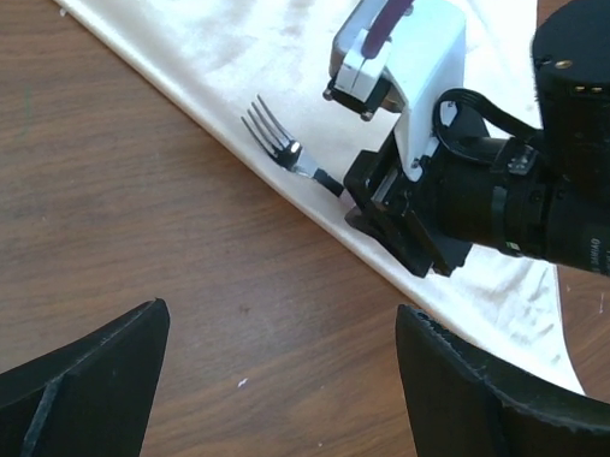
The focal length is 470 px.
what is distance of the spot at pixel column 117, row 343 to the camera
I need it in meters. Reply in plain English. In this image, the depth of the spot at pixel column 117, row 343 is roughly 0.108 meters.
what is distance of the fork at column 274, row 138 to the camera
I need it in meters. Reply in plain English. In this image, the depth of the fork at column 274, row 138 is roughly 0.347 meters.
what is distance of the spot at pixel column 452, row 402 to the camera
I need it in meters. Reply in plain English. In this image, the depth of the spot at pixel column 452, row 402 is roughly 0.092 meters.
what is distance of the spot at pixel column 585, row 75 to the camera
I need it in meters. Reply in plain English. In this image, the depth of the spot at pixel column 585, row 75 is roughly 0.141 meters.
